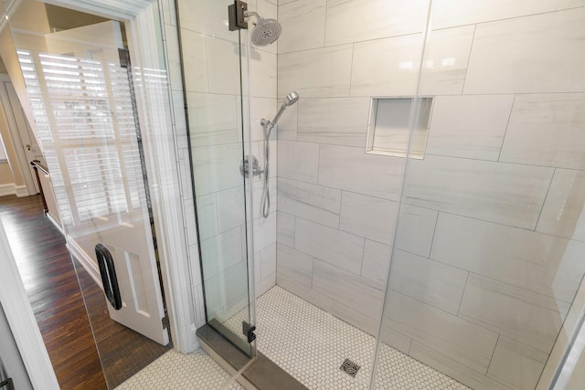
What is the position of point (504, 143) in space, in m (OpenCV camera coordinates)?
(0.97, -0.23, 1.16)

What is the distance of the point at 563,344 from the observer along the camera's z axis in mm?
900

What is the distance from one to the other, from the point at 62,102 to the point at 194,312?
1.40 m

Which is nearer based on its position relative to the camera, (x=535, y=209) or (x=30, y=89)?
(x=535, y=209)

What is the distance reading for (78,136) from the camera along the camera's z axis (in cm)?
140

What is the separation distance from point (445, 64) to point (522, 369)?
1.58 m

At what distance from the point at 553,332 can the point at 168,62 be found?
2.14 m

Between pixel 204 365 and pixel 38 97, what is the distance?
5.94 ft

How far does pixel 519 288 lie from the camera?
1.25 metres

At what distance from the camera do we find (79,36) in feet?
4.04

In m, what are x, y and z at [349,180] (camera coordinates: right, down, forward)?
(0.38, -0.10, 1.68)

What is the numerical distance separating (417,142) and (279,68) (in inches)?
42.6

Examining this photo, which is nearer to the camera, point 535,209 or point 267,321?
point 535,209

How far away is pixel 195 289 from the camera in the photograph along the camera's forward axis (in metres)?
1.61

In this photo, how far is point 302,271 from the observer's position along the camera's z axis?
213 centimetres

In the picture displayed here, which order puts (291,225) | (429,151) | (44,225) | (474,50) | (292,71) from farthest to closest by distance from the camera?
1. (44,225)
2. (291,225)
3. (292,71)
4. (429,151)
5. (474,50)

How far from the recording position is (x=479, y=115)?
1.19 meters

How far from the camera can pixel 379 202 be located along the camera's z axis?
1585 millimetres

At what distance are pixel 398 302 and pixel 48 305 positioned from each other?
2.72 metres

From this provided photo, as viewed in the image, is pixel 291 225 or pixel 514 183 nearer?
pixel 514 183

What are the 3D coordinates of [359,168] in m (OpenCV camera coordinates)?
(0.43, -0.17, 1.62)

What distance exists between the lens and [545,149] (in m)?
1.09

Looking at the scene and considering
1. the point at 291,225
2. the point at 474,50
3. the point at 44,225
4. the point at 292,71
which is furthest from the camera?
the point at 44,225
